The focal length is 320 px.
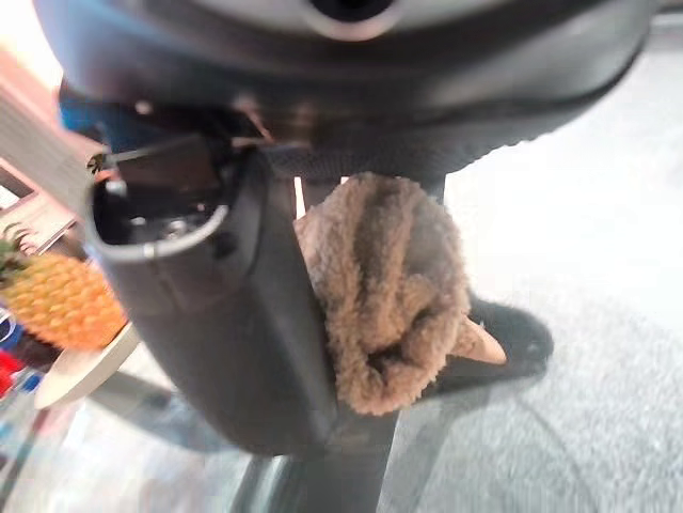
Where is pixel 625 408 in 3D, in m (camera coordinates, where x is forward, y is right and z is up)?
(0.360, 0.321, -0.162)

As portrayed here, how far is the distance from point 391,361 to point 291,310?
0.031m

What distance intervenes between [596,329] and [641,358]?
5.6 cm

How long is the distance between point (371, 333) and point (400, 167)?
0.040m

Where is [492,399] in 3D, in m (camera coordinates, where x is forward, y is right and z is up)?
(0.431, 0.203, -0.179)

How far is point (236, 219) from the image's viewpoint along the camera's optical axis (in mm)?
53

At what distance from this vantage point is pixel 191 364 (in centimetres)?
6.1

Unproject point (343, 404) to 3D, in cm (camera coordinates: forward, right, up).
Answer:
(7.9, 0.0, -3.4)

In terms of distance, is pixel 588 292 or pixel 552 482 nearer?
pixel 552 482

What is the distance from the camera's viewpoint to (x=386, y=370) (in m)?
0.080

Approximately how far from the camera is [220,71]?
4.6 centimetres

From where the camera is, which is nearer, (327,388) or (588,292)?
(327,388)

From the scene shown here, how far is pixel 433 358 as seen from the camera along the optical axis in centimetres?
7.9

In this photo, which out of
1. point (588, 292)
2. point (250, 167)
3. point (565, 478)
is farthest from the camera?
point (588, 292)

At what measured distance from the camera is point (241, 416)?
0.070 m

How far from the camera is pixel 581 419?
0.371 meters

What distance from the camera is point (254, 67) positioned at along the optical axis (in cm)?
4.7

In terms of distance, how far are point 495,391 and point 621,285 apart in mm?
234

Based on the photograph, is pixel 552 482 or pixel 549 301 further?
pixel 549 301

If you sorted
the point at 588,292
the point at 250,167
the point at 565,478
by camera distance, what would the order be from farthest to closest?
1. the point at 588,292
2. the point at 565,478
3. the point at 250,167

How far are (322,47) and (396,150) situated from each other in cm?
2.7

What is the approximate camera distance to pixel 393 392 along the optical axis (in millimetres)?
80

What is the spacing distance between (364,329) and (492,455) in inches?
16.82
